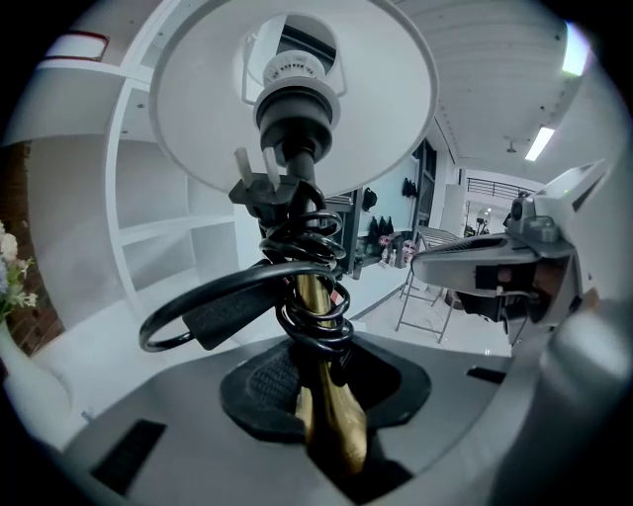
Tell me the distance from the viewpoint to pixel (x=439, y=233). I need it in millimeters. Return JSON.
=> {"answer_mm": 1366}
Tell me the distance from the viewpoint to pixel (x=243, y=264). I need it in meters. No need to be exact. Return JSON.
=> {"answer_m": 0.40}
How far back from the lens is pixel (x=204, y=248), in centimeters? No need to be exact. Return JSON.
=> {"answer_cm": 41}
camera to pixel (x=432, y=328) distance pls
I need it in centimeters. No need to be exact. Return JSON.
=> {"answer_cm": 122}
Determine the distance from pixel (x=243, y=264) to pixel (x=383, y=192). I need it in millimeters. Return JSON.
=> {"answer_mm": 1766}
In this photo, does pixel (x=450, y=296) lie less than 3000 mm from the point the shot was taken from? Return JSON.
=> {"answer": true}
